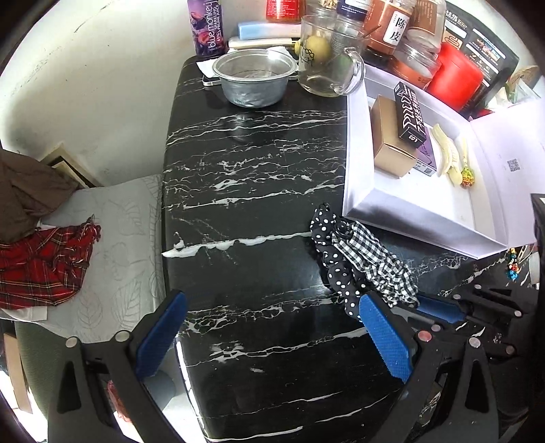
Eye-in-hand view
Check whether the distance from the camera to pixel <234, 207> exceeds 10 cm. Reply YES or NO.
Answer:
YES.
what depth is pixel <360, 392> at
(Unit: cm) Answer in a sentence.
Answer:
Pixel <360, 392> is at a depth of 13.5 cm.
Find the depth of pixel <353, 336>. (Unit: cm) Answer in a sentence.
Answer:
Pixel <353, 336> appears at a camera distance of 15.3 cm.
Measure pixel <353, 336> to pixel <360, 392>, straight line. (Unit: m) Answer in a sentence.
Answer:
The vector from pixel <353, 336> to pixel <360, 392> has a length of 0.061 m.
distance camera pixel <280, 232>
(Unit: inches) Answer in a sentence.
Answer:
The estimated depth of pixel <280, 232> from the camera is 7.0 in.
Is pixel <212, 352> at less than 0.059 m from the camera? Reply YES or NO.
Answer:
NO.
